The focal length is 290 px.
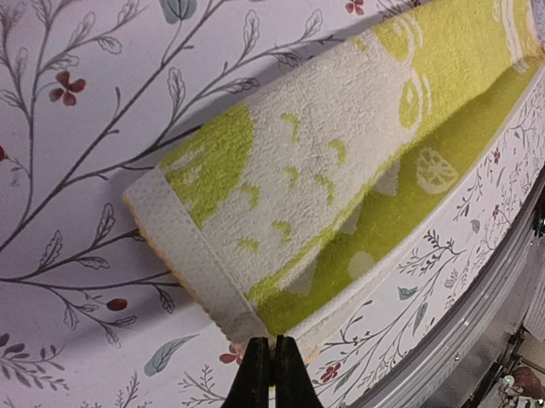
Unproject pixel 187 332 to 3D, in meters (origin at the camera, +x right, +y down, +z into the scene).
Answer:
(-0.035, 0.057, 0.112)

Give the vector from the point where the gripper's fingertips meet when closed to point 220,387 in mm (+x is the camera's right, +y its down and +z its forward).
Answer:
(-26, 45, 34)

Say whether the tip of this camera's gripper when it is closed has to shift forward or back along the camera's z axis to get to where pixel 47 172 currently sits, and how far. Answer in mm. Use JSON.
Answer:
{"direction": "back", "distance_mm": 17}

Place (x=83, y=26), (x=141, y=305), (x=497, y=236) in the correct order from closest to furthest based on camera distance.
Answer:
(x=83, y=26), (x=141, y=305), (x=497, y=236)

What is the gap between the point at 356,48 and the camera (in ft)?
0.370

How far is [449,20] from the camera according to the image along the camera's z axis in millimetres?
139

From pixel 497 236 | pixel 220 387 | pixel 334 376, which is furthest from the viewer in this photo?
pixel 497 236

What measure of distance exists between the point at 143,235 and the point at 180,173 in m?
0.025

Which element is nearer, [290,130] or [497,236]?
[290,130]

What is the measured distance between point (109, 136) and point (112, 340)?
8.1 centimetres

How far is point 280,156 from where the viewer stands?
10.7 centimetres

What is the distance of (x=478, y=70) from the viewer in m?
0.167

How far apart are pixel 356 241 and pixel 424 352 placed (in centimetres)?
20.5

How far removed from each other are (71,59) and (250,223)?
87 millimetres

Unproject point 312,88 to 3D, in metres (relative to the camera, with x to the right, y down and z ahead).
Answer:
(0.017, -0.044, 0.108)

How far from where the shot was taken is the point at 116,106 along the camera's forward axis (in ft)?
0.272

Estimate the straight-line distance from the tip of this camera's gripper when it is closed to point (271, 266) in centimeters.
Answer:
3.3

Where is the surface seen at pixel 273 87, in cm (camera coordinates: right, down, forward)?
(0.1, -4.2, 10.3)

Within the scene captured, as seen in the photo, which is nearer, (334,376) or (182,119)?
(182,119)

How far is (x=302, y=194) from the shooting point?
0.116 m

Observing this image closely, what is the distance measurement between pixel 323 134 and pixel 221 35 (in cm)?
5.6

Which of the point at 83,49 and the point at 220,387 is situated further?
the point at 220,387

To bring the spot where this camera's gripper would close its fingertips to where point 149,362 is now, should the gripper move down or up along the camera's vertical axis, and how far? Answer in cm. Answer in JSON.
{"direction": "down", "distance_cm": 2.0}

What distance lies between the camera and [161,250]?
94 mm

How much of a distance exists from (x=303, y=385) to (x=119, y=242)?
0.076 metres

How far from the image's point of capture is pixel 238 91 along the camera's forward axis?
100mm

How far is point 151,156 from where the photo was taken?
92 millimetres
